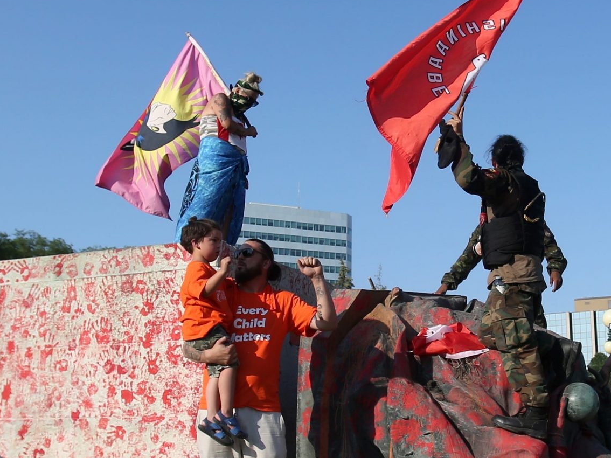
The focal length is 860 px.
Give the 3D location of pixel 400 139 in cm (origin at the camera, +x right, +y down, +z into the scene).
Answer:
(72, -67, 657)

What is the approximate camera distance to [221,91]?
6.99m

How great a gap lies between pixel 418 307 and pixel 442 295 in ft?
1.18

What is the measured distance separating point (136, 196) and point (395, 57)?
251cm

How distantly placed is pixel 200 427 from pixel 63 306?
6.35 feet

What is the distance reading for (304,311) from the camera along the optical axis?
4.59 metres

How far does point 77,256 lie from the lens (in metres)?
5.81

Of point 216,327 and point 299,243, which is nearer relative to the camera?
point 216,327

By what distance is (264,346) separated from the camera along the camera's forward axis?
4.46 metres

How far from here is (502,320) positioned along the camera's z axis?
4936mm

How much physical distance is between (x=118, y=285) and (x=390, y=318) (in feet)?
5.73

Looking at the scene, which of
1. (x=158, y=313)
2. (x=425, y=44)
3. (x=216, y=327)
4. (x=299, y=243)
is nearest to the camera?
(x=216, y=327)

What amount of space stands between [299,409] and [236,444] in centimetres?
69

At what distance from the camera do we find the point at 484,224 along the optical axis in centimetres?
546

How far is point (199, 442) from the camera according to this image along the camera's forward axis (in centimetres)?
435

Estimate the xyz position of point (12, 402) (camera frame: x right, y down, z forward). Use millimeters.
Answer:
(-1961, 1169, 5827)

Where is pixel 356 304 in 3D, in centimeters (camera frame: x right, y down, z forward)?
(31, 45, 515)

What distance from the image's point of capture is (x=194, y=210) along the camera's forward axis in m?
5.39

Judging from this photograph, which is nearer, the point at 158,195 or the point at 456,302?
the point at 456,302

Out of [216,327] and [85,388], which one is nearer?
[216,327]

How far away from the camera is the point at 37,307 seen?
5.91m

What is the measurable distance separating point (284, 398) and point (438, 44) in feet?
10.3

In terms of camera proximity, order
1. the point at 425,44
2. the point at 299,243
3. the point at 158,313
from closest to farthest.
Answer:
1. the point at 158,313
2. the point at 425,44
3. the point at 299,243
